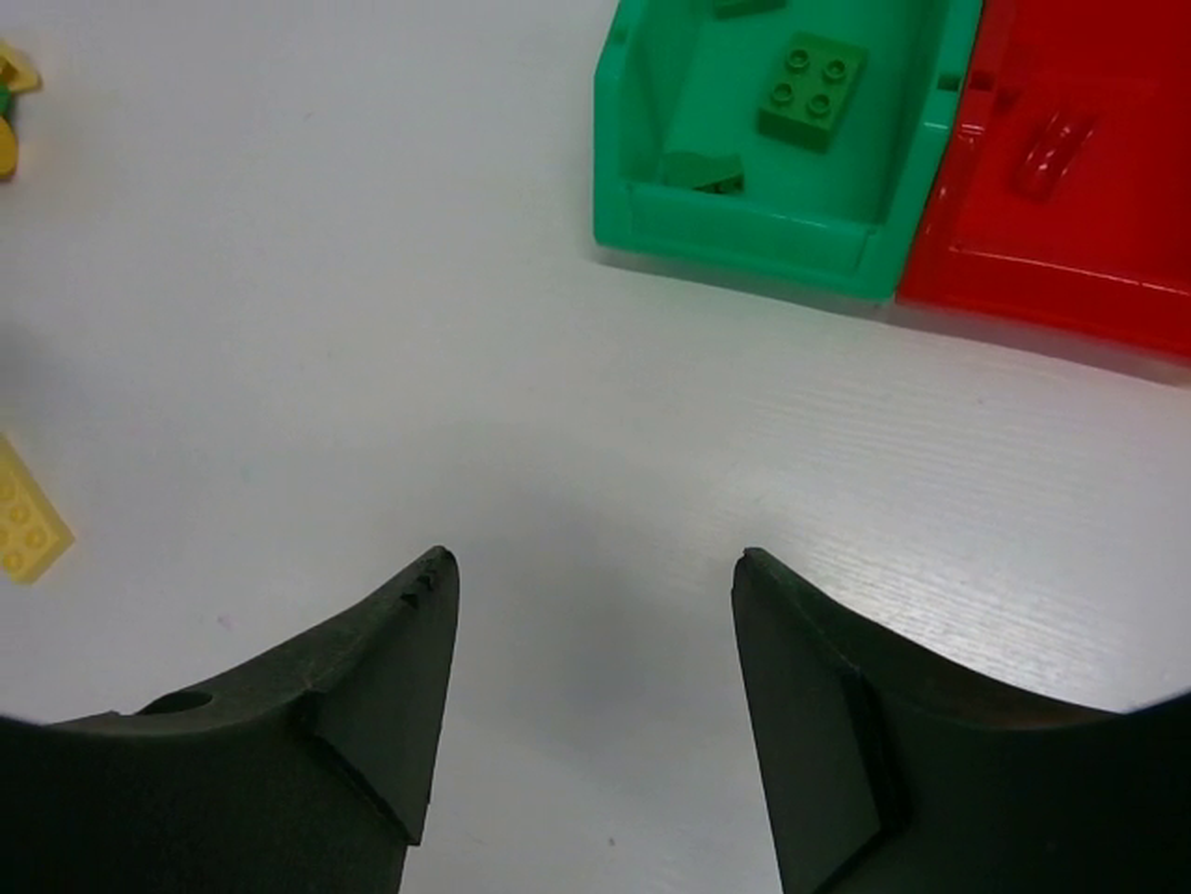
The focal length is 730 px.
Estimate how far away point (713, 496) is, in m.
0.303
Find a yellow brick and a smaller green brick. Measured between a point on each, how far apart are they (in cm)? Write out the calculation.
Yellow brick: at (34, 535), depth ≈ 35.5 cm
Smaller green brick: at (812, 84), depth ≈ 30.2 cm
Offset across the image ≈ 41.4 cm
Depth offset = 35.5 − 30.2 = 5.3 cm
Distance = √(offset across the image² + depth offset²) = √(41.4² + 5.3²) = 41.7 cm
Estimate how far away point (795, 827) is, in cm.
10.4
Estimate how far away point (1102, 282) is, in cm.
24.7
